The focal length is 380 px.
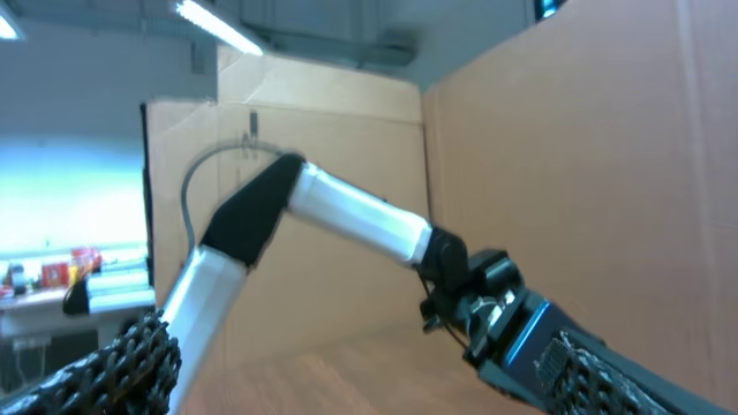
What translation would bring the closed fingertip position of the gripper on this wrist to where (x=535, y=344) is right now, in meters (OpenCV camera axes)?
(0.165, 0.099, 0.265)

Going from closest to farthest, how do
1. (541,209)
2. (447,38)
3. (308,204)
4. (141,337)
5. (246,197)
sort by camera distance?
1. (141,337)
2. (246,197)
3. (308,204)
4. (541,209)
5. (447,38)

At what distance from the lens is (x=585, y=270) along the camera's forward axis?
2.305ft

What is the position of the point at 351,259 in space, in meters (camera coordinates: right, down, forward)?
(-0.042, 0.156, 1.084)

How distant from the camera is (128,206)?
2.81 m

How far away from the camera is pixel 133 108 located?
290.7cm

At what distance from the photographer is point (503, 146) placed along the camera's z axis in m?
0.88

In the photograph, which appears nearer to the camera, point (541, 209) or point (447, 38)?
point (541, 209)

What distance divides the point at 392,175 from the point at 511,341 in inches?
31.80

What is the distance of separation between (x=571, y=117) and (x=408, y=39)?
2913mm

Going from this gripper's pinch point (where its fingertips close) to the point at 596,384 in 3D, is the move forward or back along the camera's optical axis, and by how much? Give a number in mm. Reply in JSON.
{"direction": "back", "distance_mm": 20}

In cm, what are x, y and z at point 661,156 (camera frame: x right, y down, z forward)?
(46.3, -7.8, 58.0)

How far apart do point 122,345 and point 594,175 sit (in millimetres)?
767

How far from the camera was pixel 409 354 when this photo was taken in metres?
0.98

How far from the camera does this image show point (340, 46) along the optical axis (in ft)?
11.12

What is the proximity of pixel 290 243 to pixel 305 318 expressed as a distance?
207 mm

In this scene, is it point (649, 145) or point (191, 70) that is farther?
point (191, 70)

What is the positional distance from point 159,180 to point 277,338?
485mm

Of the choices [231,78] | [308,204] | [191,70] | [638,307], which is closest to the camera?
[308,204]

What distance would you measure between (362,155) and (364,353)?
1.838ft

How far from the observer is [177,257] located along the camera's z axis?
863 mm

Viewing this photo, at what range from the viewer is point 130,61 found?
292.0 cm

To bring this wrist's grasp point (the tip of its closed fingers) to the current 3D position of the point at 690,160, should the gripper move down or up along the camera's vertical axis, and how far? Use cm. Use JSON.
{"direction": "up", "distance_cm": 10.2}

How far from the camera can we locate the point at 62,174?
104.78 inches

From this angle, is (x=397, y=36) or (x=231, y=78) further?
(x=397, y=36)

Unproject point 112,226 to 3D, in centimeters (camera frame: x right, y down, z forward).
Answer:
(-187.7, 15.3, 275.3)

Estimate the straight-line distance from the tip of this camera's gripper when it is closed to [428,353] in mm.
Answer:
965
